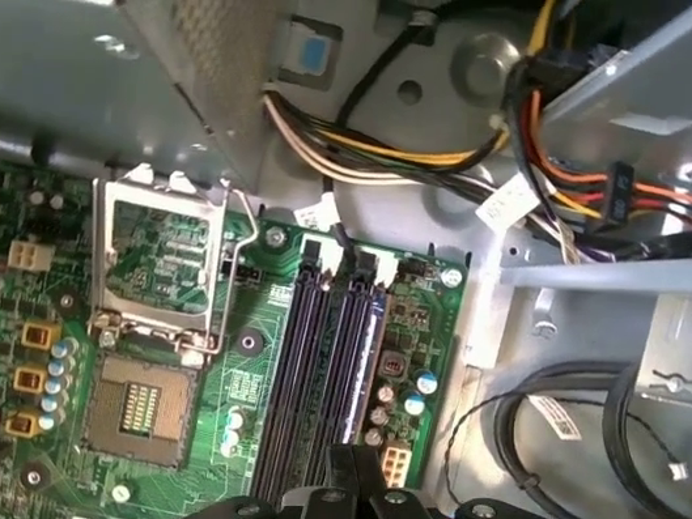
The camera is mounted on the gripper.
[request] Which side of the ram, right or left in the camera view, faces away from the CPU socket?
[A] left
[B] right
[reply] [B] right
[request] Moving the CPU socket away from the photo's centre by pushing: which side is the pusher on, right or left?
[A] left
[B] right
[reply] [B] right
